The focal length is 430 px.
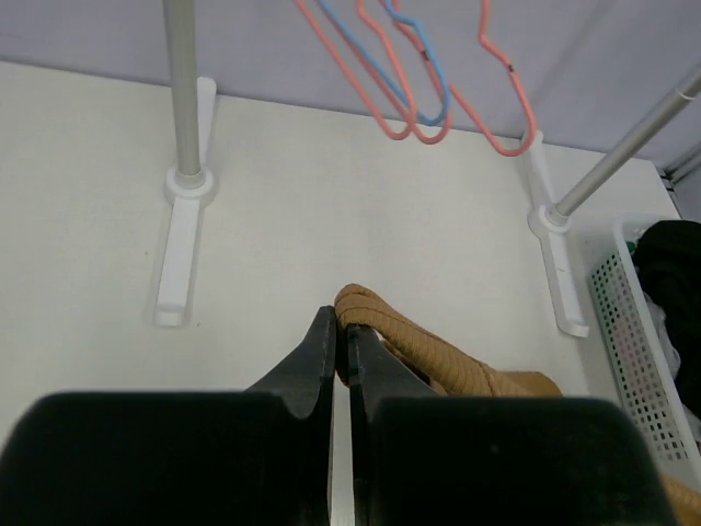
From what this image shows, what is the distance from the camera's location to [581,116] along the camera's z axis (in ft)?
2.33

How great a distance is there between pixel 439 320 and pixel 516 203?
10.39 inches

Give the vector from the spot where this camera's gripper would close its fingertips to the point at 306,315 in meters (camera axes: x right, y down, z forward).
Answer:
(-0.052, 0.037, 0.349)

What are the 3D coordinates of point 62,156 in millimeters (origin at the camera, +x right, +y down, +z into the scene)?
(-356, -137, 520)

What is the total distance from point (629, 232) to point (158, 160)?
0.62 m

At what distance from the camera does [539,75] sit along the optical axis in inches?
24.94

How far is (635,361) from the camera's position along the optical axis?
1.687 ft

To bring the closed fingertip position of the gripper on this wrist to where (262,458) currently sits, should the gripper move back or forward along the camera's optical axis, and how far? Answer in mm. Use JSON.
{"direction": "back", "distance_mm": 111}

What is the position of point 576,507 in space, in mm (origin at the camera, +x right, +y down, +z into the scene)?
(16, 17, 29)

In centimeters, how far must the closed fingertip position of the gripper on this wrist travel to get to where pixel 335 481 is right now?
33.3

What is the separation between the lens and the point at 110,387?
0.41 metres

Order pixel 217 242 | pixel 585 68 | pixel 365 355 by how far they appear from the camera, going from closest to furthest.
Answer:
pixel 365 355 → pixel 217 242 → pixel 585 68

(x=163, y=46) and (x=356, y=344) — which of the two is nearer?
(x=356, y=344)

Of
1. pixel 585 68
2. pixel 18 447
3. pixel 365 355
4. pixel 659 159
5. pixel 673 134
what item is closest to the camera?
pixel 18 447

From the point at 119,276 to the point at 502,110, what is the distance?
608mm

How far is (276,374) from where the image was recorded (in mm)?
91

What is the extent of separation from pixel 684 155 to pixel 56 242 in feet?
3.43

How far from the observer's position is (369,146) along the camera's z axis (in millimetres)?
655

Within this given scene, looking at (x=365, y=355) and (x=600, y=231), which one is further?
(x=600, y=231)

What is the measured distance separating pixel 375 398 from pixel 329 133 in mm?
617

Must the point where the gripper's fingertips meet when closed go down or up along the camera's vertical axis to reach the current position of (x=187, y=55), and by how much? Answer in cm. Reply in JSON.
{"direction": "up", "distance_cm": 20.3}

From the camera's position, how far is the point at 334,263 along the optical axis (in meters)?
0.54

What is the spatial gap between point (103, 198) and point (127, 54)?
0.701 ft

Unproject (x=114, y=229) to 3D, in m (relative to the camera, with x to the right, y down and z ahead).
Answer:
(-0.275, -0.043, 0.491)

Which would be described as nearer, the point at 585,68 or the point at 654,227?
the point at 654,227

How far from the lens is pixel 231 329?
1.537ft

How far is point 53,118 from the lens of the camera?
1.778 ft
